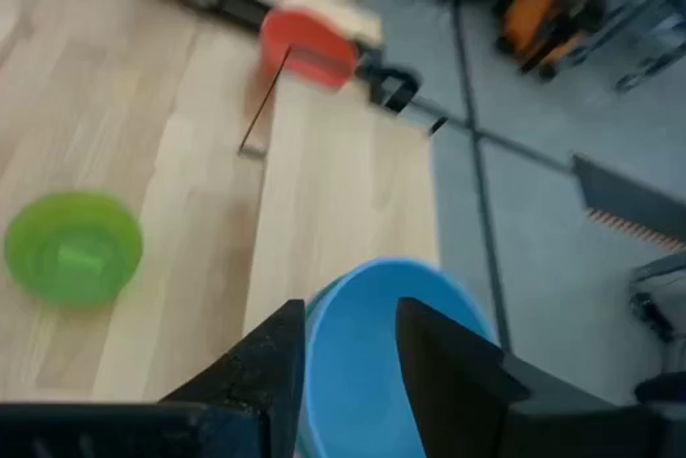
Q: Is the blue bowl near (360,438) right of the gripper or left of it?
A: Right.
Q: Is the green bowl near (73,240) right of the gripper or left of it?
A: Left.
Q: To aim straight at the blue bowl near (360,438), how far up or down in the gripper's own frame should the gripper travel? Answer in centimeters.
A: Down 16.5 cm.
Q: What is the projected distance from the fingertips to the blue bowl near (360,438) along the approach direction? Answer in centimeters.
A: 12.5 cm.
